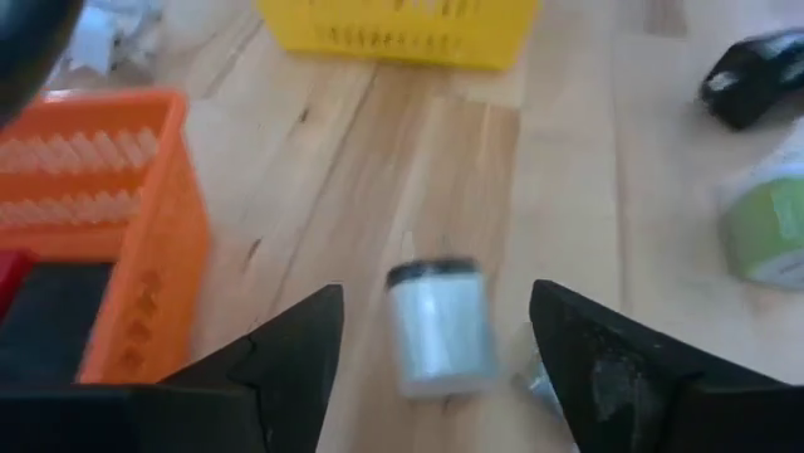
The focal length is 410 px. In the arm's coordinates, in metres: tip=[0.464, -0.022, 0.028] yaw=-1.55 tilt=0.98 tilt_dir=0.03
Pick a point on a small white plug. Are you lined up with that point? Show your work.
Small white plug: pixel (437, 324)
Spot straight below the gripper: (441, 308)
Gap right in the picture ≈ -0.001 m
Gap up in the picture ≈ -0.004 m
Picture right, in the arm's axes = (cos(yaw), sin(yaw)) = (cos(-1.55), sin(-1.55)) = (0.021, -1.000)
Picture up, in the arm's axes = (-sin(yaw), cos(yaw)) = (1.000, 0.021)
Move = gap right · picture right + gap up · picture up = -0.001 · (0.021, -1.000) + (-0.004) · (1.000, 0.021) = (-0.004, 0.001) m
New position = tip + move = (0.464, -0.022) + (-0.004, 0.001) = (0.460, -0.021) m
Distance to move = √((-0.004)² + 0.001²) = 0.004 m
Lined up (within 0.02 m)? 0.004 < 0.02, so yes
